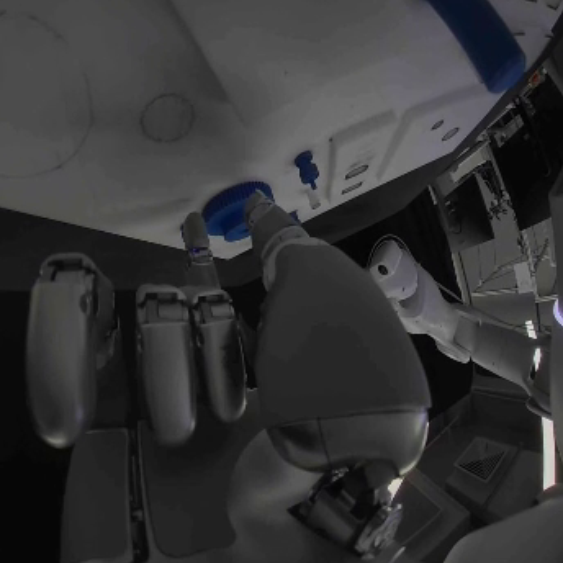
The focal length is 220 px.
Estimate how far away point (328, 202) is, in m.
0.26
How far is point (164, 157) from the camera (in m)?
0.10
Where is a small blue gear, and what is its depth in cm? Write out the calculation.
Location: (223, 215)
Edge pixels: (217, 235), (252, 182)
Apparent size = sqrt((252 - 217)^2 + (235 - 182)^2) = 64 px
Physical size: about 4.5 cm
Depth = focal length * physical size / apparent size = 220 * 4.5 / 64 = 15.5 cm
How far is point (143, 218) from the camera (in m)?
0.14
